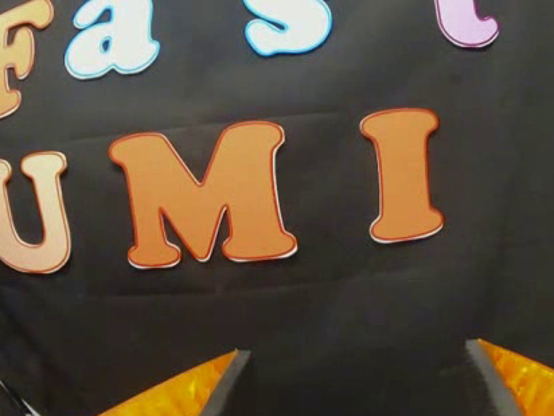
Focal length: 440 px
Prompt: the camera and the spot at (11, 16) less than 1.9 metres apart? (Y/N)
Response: Y.

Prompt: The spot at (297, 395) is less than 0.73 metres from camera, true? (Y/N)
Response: N.

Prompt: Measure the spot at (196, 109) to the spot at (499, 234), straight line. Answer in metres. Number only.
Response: 0.796

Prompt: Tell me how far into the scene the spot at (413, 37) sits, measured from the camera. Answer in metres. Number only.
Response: 0.966

